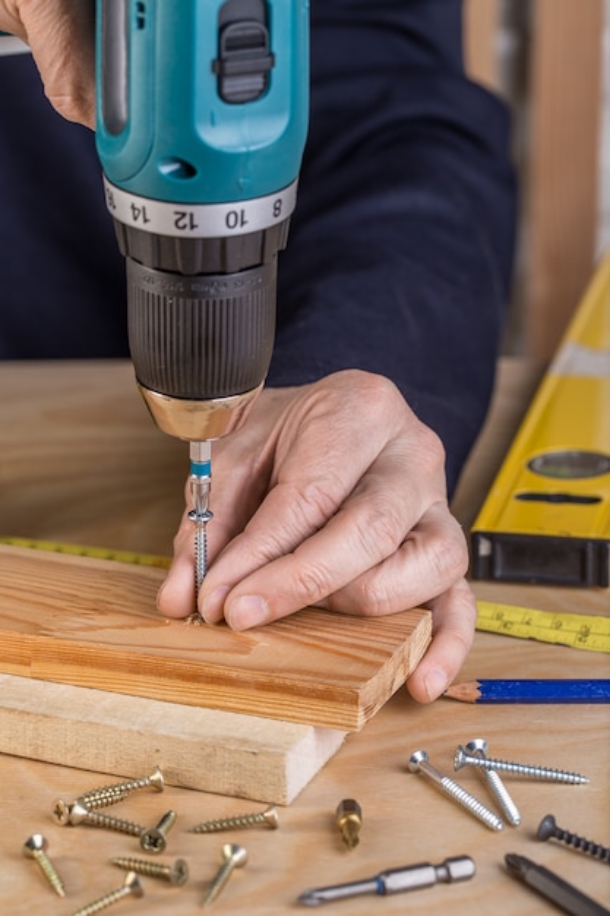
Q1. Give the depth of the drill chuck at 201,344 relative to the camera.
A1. 55.4 centimeters.

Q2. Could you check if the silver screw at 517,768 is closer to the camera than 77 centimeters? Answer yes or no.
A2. Yes.

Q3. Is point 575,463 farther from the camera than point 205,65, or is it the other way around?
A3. Point 575,463.

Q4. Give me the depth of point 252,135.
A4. 53.4 centimeters.

